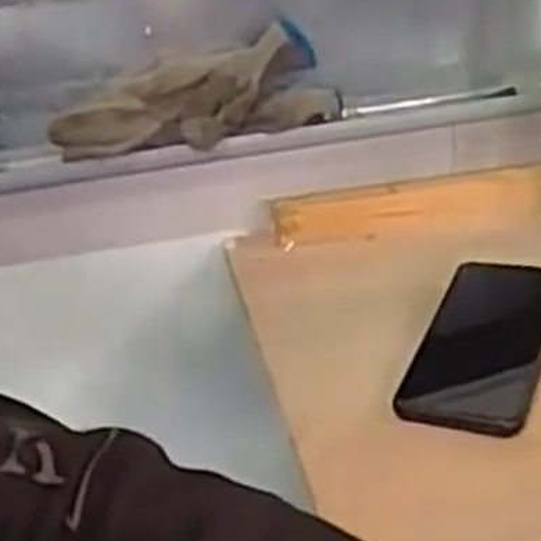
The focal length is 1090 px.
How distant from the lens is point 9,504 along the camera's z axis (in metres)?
0.246

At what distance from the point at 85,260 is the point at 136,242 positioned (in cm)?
4.4

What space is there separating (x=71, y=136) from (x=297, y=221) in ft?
0.630

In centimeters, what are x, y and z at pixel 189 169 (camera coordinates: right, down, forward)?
(-6.2, -7.6, 82.4)

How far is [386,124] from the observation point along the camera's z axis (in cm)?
83.2

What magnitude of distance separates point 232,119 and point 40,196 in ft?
0.521

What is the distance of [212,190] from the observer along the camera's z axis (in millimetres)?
853

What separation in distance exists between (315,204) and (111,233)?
0.165 meters

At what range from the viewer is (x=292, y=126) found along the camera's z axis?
794mm

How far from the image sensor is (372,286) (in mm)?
794

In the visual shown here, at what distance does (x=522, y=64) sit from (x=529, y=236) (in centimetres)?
13.1

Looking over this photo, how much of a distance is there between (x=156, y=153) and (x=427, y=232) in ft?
0.735

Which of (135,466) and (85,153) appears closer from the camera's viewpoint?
(135,466)

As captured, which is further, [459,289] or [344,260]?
[344,260]

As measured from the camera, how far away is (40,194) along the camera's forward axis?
82.0 centimetres

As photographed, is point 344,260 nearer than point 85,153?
No

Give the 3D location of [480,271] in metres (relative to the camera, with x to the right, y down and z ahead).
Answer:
(0.144, 0.000, 0.751)

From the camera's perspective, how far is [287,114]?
0.783 meters

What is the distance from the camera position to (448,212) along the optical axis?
2.790 ft

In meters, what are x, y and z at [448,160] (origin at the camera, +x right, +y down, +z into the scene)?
(0.139, -0.086, 0.857)

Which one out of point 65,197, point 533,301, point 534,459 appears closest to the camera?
point 534,459

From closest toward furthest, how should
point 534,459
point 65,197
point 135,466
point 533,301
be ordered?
point 135,466 → point 534,459 → point 533,301 → point 65,197

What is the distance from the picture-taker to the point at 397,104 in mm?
861
